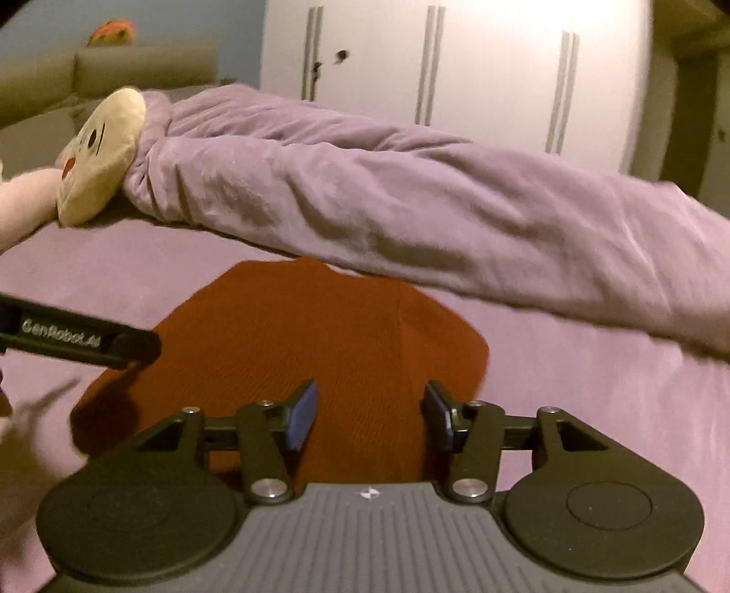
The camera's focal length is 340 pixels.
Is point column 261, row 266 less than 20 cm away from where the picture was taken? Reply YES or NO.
NO
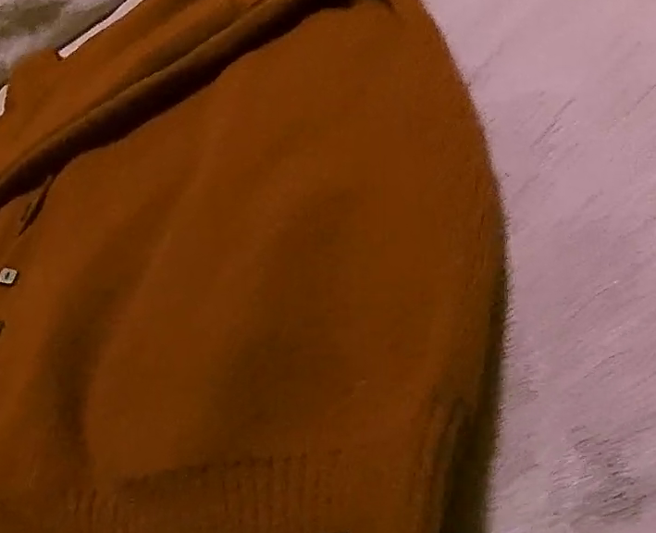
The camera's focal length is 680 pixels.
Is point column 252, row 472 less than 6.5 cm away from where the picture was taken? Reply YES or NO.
NO
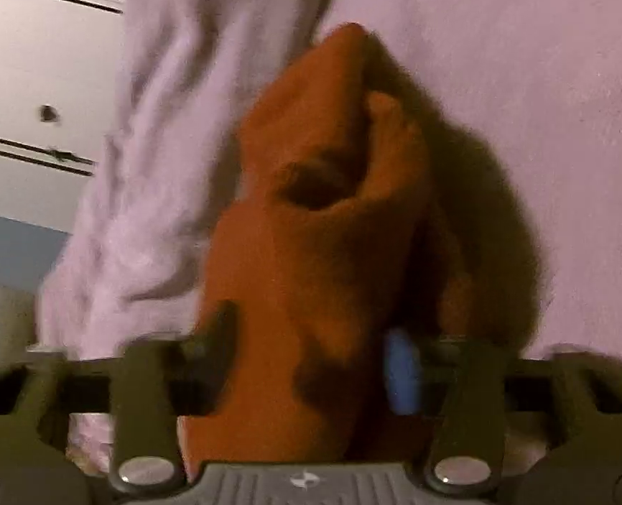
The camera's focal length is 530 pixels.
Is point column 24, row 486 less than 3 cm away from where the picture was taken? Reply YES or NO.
NO
